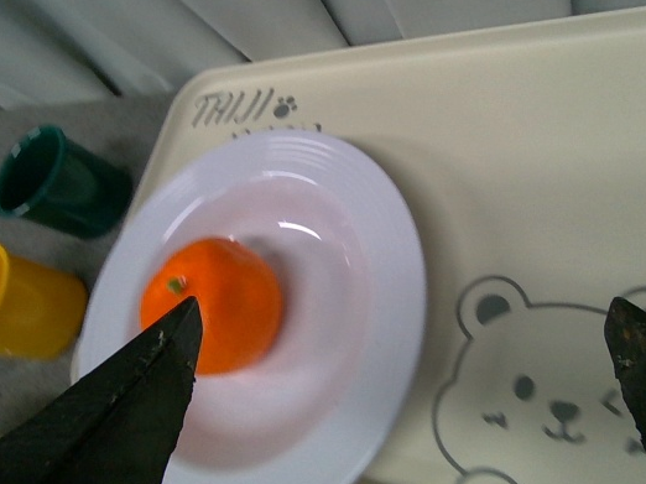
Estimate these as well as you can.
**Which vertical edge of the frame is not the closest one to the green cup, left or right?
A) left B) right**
B) right

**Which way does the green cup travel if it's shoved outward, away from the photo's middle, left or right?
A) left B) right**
A) left

